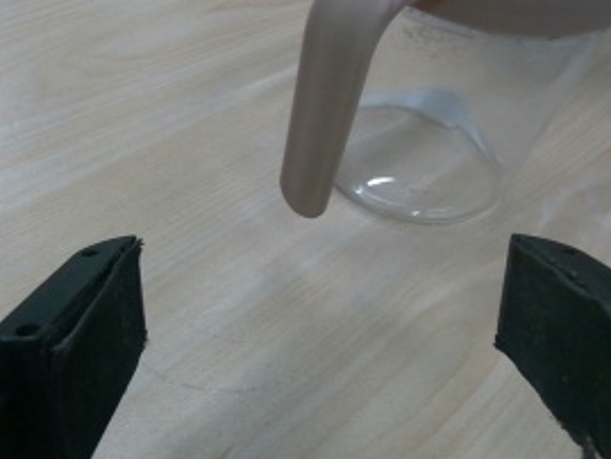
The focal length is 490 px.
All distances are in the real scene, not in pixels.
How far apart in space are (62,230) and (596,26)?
16.6 cm

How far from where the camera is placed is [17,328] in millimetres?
64

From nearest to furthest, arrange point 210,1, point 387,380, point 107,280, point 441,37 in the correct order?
point 107,280, point 441,37, point 387,380, point 210,1

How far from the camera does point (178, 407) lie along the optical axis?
0.435ft

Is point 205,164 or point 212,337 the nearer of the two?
point 212,337

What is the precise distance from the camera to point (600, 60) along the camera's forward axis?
0.27 metres

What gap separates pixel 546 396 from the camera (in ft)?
0.28

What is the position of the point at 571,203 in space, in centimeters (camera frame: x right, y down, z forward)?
(10.6, -1.1, 20.2)

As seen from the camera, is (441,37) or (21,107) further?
(21,107)

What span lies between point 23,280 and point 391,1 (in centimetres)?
13.3

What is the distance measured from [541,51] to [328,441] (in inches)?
4.57

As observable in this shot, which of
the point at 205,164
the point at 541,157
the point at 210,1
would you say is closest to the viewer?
the point at 205,164

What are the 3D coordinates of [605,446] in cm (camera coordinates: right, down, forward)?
(4.3, 3.1, 7.3)

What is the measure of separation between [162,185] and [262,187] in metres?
0.04

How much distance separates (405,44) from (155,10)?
0.18 meters

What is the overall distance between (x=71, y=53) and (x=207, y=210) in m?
0.12

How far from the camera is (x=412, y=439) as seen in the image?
0.14 m

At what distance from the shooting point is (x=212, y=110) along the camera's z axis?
8.34 inches

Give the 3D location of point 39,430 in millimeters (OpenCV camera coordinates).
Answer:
(-35, 27, 64)

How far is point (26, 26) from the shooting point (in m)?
0.23

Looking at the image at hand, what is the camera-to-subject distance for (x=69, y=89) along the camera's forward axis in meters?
0.21

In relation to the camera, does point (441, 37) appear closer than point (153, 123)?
Yes

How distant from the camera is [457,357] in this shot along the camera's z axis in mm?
153
